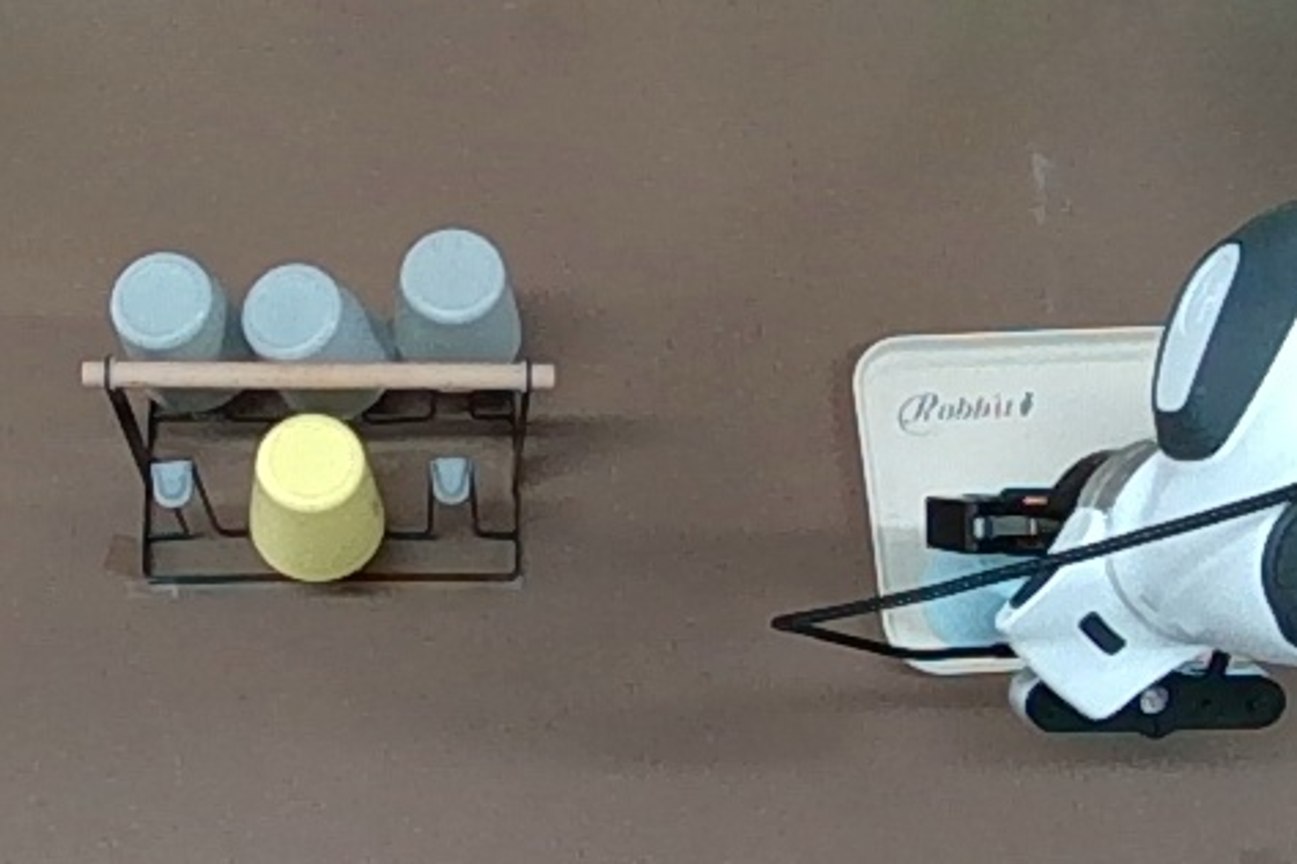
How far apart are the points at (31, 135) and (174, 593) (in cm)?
34.0
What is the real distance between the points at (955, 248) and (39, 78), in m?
0.627
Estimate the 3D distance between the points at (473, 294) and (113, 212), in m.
0.321
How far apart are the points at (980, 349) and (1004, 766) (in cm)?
27.1
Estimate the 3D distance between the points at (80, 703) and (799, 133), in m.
0.606
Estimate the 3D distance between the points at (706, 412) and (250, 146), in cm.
35.4
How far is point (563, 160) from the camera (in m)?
1.202
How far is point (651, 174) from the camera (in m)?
1.196
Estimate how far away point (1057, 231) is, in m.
1.180
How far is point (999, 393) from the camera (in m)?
1.143
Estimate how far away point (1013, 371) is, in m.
1.146
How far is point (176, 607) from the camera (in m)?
1.102
